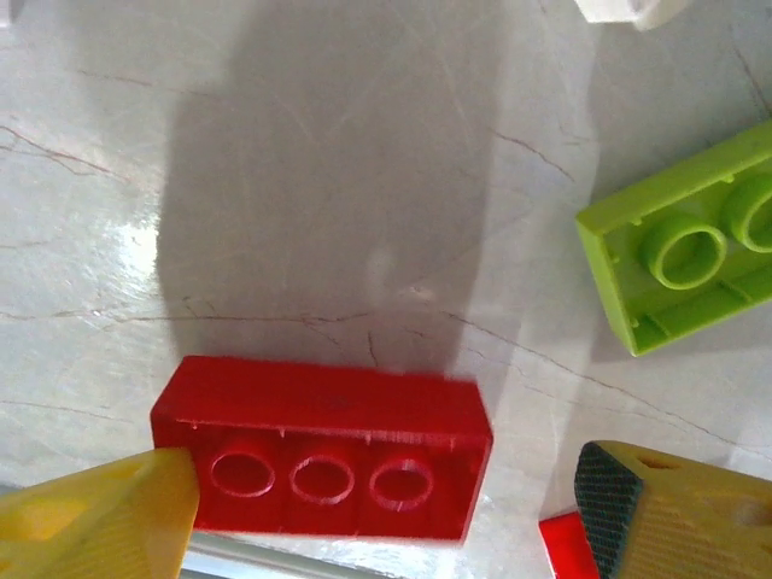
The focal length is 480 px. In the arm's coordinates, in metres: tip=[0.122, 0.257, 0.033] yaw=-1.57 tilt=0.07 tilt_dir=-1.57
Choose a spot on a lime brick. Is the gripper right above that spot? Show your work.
Lime brick: pixel (694, 241)
Going straight down, the gripper lands at: (387, 466)
Error right in the image: about 0.061 m
Error up in the image: about 0.040 m
Image right, in the arm's axes = (cos(yaw), sin(yaw)) = (cos(-1.57), sin(-1.57)) = (0.001, -1.000)
Image up, in the arm's axes = (-sin(yaw), cos(yaw)) = (1.000, 0.001)
Move = error right * image right + error up * image up = 0.061 * (0.001, -1.000) + 0.040 * (1.000, 0.001) = (0.040, -0.061) m
Goal = tip + move = (0.122, 0.257) + (0.040, -0.061) = (0.162, 0.196) m
Distance to move = sqrt(0.040^2 + (-0.061)^2) = 0.073 m
Lined up (within 0.02 m)? 0.073 >= 0.02, so no
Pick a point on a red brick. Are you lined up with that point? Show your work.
Red brick: pixel (323, 449)
Going straight down, the gripper lands at: (387, 466)
Error right in the image: about -0.012 m
Error up in the image: about 0.004 m
Image right, in the arm's axes = (cos(yaw), sin(yaw)) = (cos(-1.57), sin(-1.57)) = (0.001, -1.000)
Image up, in the arm's axes = (-sin(yaw), cos(yaw)) = (1.000, 0.001)
Move = error right * image right + error up * image up = -0.012 * (0.001, -1.000) + 0.004 * (1.000, 0.001) = (0.004, 0.012) m
Goal = tip + move = (0.122, 0.257) + (0.004, 0.012) = (0.126, 0.269) m
Distance to move = sqrt(0.004^2 + 0.012^2) = 0.013 m
Lined up (within 0.02 m)? 0.013 < 0.02, so yes
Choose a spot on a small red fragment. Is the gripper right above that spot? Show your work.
Small red fragment: pixel (565, 543)
Going straight down, the gripper lands at: (387, 466)
Error right in the image: about 0.053 m
Error up in the image: about -0.055 m
Image right, in the arm's axes = (cos(yaw), sin(yaw)) = (cos(-1.57), sin(-1.57)) = (0.001, -1.000)
Image up, in the arm's axes = (-sin(yaw), cos(yaw)) = (1.000, 0.001)
Move = error right * image right + error up * image up = 0.053 * (0.001, -1.000) + (-0.055) * (1.000, 0.001) = (-0.055, -0.053) m
Goal = tip + move = (0.122, 0.257) + (-0.055, -0.053) = (0.067, 0.204) m
Distance to move = sqrt((-0.055)^2 + (-0.053)^2) = 0.076 m
Lined up (within 0.02 m)? 0.076 >= 0.02, so no
